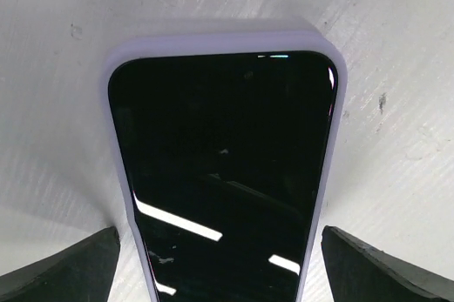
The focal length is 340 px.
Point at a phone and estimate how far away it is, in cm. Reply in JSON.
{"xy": [224, 129], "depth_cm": 10.8}
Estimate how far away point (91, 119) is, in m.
0.110
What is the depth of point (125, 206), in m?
0.135
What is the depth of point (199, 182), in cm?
12.1
